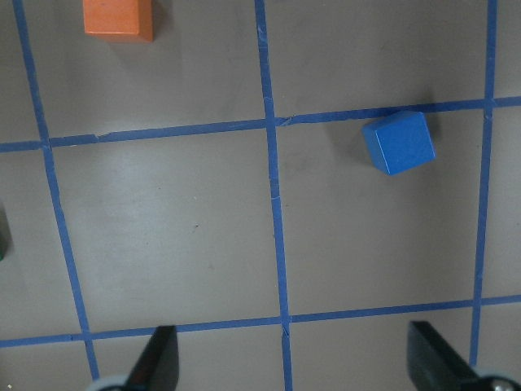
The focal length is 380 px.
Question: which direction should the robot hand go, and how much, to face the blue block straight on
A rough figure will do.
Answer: Getting the TCP in line with the blue block takes 12 centimeters right and 9 centimeters up.

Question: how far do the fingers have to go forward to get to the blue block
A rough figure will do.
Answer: The approach-axis offset between the TCP and the blue block is 22 centimeters.

